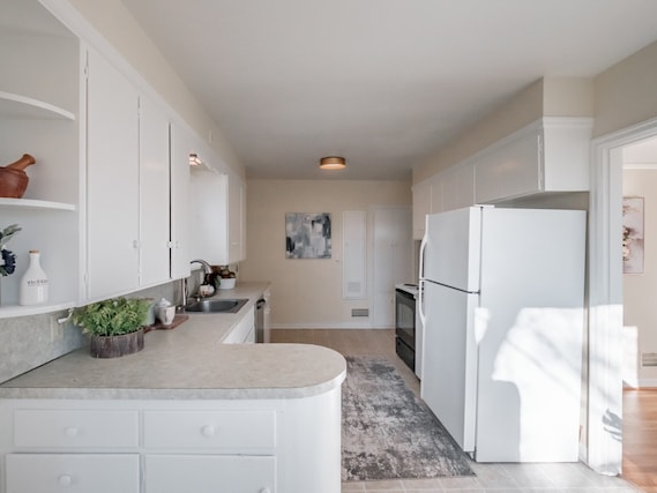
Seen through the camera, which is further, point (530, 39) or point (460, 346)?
point (460, 346)

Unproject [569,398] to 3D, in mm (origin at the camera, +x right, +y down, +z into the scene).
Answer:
(1536, 973, 2314)

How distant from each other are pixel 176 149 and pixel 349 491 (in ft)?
7.33

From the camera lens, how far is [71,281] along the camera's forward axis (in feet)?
3.92

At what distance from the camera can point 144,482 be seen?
1.24 m

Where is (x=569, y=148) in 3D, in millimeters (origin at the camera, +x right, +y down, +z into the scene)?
(1545, -632, 2328)

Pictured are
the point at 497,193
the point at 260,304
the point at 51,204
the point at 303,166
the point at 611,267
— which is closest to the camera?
the point at 51,204

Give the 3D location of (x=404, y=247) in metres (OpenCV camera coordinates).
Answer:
(1.24, 0.02, 5.81)

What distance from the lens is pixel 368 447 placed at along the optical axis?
2410 millimetres

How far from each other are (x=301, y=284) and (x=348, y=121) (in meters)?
3.18

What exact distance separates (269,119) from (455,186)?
1941mm

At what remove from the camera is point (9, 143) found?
118 centimetres

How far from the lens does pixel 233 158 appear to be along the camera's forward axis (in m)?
3.97

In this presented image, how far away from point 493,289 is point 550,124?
3.67 ft

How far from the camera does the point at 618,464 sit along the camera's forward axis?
7.36 ft

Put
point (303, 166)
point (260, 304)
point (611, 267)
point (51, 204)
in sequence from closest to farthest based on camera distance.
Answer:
point (51, 204), point (611, 267), point (260, 304), point (303, 166)

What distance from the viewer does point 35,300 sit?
3.67 ft

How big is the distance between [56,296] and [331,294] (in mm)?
4648

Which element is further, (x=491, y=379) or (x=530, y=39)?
(x=491, y=379)

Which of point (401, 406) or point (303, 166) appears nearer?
point (401, 406)

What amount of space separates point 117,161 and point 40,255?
471mm

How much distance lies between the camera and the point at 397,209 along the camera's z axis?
19.0 feet

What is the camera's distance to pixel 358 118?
2.96m
